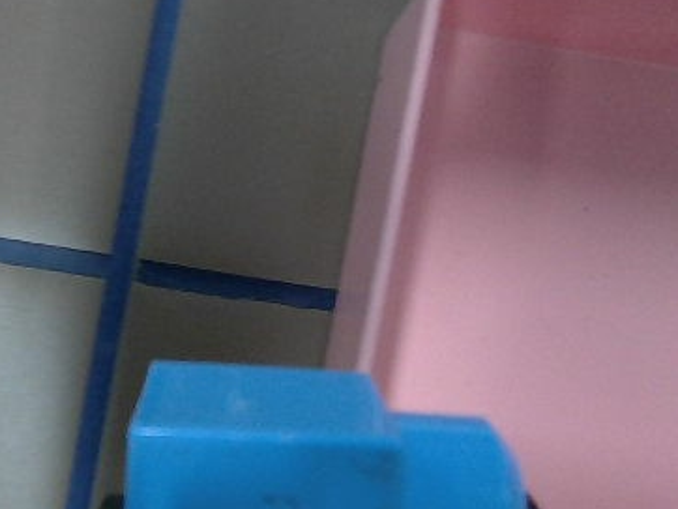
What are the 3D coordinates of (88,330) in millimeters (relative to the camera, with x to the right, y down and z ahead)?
(-103, 31, 351)

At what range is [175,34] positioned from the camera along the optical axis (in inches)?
13.57

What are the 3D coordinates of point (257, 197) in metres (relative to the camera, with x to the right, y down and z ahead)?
(-0.034, -0.024, 0.356)

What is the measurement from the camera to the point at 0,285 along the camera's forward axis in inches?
13.54

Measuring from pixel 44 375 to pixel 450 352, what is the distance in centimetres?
16.9

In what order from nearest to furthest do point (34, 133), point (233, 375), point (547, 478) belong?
point (233, 375), point (34, 133), point (547, 478)

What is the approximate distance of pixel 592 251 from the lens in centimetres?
37.7

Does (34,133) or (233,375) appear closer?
(233,375)

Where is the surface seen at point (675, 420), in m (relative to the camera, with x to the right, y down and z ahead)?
(0.143, 0.071, 0.391)

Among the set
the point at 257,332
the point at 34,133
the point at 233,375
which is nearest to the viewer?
the point at 233,375

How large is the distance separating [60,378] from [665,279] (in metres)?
0.26

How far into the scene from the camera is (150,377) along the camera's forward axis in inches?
5.34

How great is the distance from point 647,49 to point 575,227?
0.08 meters

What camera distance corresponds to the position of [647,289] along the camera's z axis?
1.255ft

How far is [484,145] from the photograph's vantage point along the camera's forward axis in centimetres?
36.6

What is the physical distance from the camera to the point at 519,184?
0.37 meters

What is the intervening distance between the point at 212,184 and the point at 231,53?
0.05 metres

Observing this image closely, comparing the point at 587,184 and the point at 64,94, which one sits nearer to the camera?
the point at 64,94

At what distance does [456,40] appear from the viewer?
361mm

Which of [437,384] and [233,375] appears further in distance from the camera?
[437,384]

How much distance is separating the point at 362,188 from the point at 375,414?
0.709ft

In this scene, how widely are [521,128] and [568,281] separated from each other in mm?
68

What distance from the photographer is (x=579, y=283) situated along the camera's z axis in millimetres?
378
